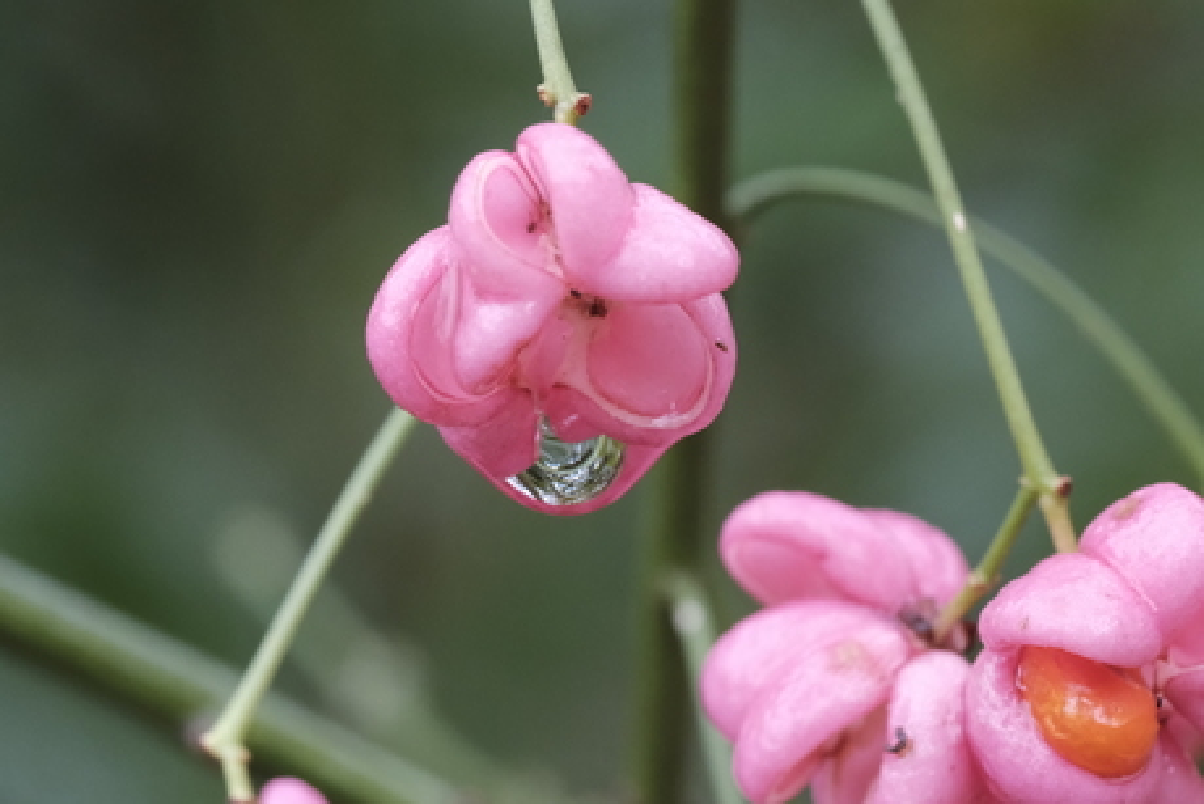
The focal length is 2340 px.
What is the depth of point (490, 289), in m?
0.07
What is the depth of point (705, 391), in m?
0.08
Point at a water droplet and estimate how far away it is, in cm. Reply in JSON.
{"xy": [569, 470], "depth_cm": 7.9}
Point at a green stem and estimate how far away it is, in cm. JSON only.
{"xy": [988, 564], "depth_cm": 8.3}
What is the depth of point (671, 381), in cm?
7.6
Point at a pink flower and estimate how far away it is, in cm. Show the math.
Location: (558, 320)
Opposite edges: (527, 129), (590, 509)
Apparent size = √((590 − 527)² + (509 − 129)²) = 385 px
Actual size ≈ 1.2 cm
Depth = focal length × actual size ÷ apparent size = 2340 × 1.2 ÷ 385 = 7.3 cm
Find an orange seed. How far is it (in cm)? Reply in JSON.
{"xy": [1090, 711], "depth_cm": 7.7}
